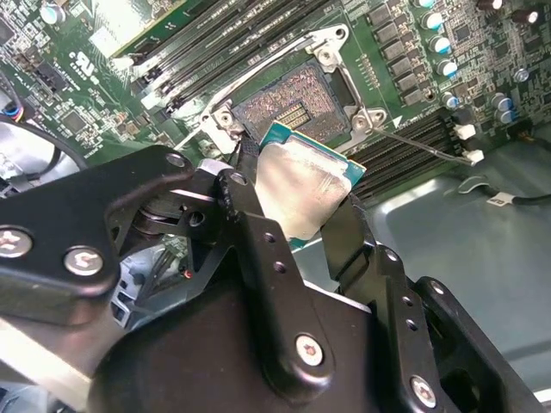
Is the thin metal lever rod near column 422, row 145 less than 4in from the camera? No.
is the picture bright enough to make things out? yes, it's well lit and the main parts are easy to make out.
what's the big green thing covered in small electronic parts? a computer motherboard
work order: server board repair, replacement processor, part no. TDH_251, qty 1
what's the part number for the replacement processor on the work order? the part number is TDH_251.
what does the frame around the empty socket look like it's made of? it looks like it's made of silvery metal.
